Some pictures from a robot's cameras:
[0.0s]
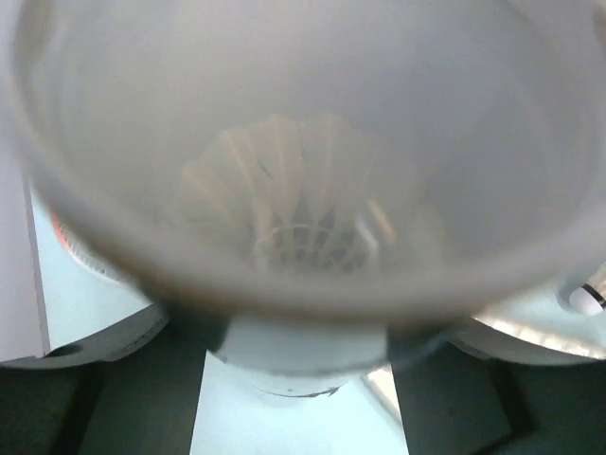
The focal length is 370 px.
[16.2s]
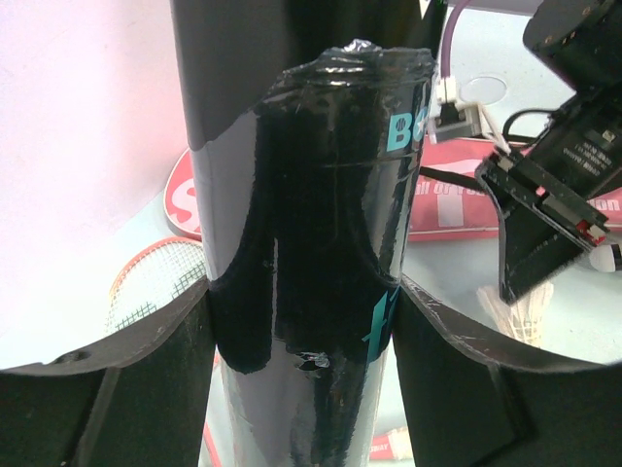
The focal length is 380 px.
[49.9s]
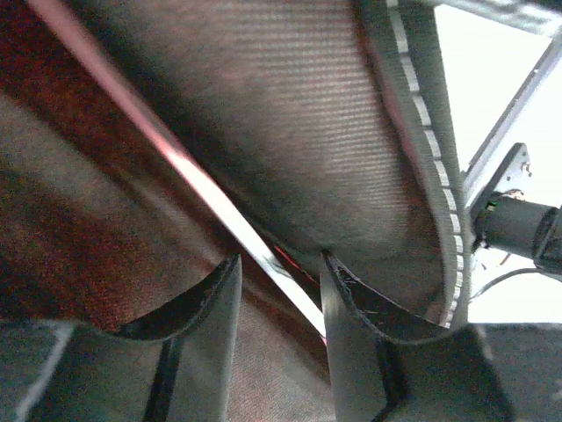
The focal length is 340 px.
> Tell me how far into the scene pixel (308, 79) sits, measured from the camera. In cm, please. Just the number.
9
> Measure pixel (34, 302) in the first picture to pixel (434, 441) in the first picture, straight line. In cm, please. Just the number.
54
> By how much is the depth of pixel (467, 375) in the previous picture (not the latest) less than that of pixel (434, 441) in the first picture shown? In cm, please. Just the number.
2
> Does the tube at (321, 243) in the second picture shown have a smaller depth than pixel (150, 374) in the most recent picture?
no
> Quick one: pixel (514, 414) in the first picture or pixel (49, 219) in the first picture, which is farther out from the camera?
pixel (49, 219) in the first picture
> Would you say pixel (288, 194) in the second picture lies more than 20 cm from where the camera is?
no
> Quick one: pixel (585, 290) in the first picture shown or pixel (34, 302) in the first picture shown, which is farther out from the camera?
pixel (34, 302) in the first picture shown
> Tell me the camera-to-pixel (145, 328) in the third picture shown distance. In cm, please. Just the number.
7
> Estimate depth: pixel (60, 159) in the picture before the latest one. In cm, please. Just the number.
53
